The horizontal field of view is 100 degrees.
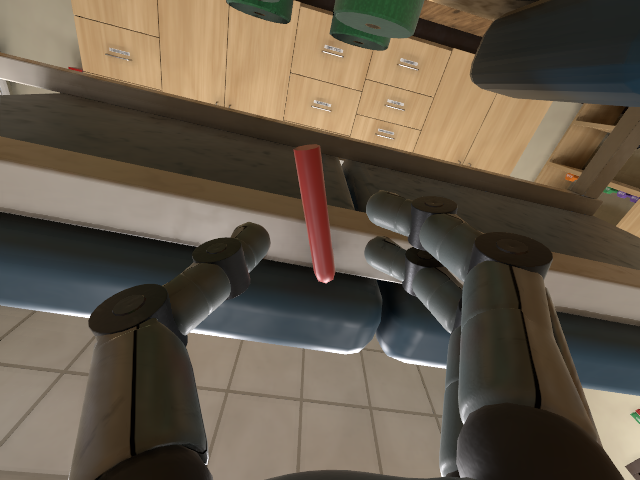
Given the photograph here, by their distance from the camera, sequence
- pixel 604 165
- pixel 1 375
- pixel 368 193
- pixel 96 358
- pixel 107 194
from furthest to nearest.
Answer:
pixel 1 375
pixel 604 165
pixel 368 193
pixel 107 194
pixel 96 358

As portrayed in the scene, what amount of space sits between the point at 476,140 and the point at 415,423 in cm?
231.2

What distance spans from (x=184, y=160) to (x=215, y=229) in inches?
10.83

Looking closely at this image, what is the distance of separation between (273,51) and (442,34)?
100.2 centimetres

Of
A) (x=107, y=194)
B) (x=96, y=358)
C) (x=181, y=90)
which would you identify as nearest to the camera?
(x=96, y=358)

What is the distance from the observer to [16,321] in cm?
230.3

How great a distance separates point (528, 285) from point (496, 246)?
0.047 feet

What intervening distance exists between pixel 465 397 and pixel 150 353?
0.217 ft

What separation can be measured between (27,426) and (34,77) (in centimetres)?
228.3

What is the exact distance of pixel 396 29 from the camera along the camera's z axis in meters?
0.253

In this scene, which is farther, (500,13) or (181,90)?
(181,90)

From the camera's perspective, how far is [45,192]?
22.0 cm

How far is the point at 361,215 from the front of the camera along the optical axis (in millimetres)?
274

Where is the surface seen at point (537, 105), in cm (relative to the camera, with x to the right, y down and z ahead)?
(138.7, -85.8, 172.9)

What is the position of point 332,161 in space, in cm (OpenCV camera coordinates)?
(3.1, -19.7, 68.0)

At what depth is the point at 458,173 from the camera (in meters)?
0.745

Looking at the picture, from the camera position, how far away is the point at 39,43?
202.2 centimetres

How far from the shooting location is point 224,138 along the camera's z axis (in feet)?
2.077

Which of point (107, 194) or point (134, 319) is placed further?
point (107, 194)

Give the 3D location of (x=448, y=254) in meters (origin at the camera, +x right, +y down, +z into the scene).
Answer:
(0.040, 0.004, 0.084)

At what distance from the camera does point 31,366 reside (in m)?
2.035

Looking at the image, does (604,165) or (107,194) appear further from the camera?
(604,165)

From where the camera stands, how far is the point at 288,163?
57.4 cm
